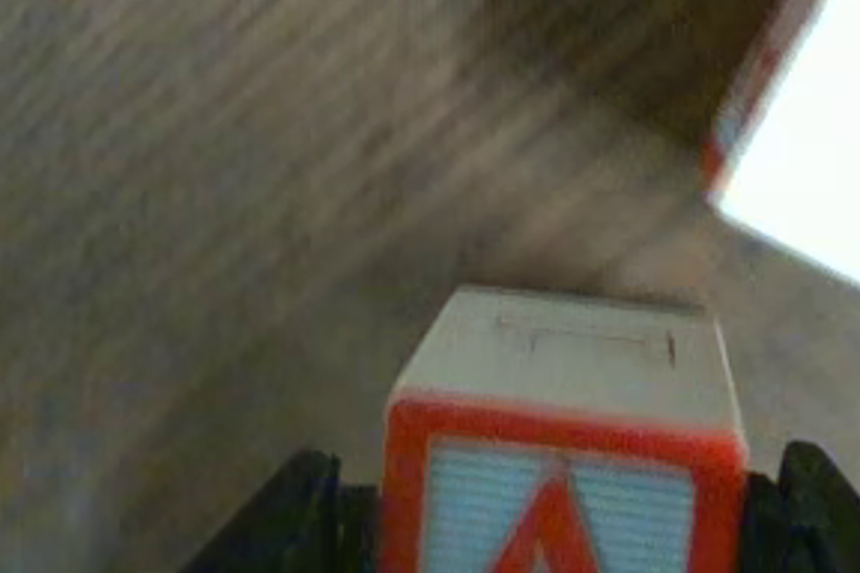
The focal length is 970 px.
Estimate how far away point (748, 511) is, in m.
0.07
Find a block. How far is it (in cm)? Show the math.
Pixel: (565, 467)
Endpoints: (383, 485), (740, 511)
Apparent span = sqrt((740 - 383)^2 + (511 - 485)^2) = 358 px
Physical span: about 2.4 cm
Depth = focal length * physical span / apparent span = 970 * 2.4 / 358 = 6.5 cm
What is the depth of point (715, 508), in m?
0.06
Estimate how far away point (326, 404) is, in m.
0.12
